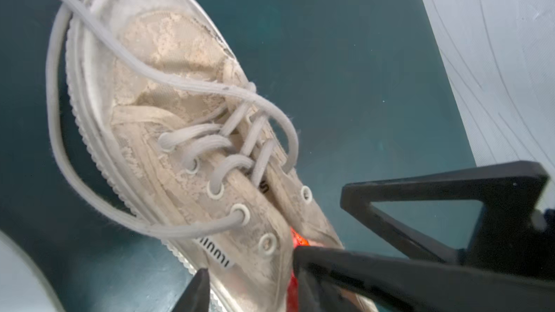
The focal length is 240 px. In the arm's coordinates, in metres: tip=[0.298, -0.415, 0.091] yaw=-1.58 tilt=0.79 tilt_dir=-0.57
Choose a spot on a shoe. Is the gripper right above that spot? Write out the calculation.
Shoe: pixel (192, 159)
Going straight down, the gripper lands at: (246, 281)
Offset right in the image ~ -0.023 m
Offset up in the image ~ 0.051 m
Image right, in the arm's axes = (cos(yaw), sin(yaw)) = (cos(-1.58), sin(-1.58)) = (-0.009, -1.000)
Image up, in the arm's axes = (-sin(yaw), cos(yaw)) = (1.000, -0.009)
Move = offset right * image right + offset up * image up = -0.023 * (-0.009, -1.000) + 0.051 * (1.000, -0.009) = (0.051, 0.023) m
Target = tip + move = (0.298, -0.415) + (0.051, 0.023) = (0.349, -0.392) m
Distance to move = sqrt(0.051**2 + 0.023**2) = 0.056 m
Lined up (within 0.02 m)? 0.056 >= 0.02, so no
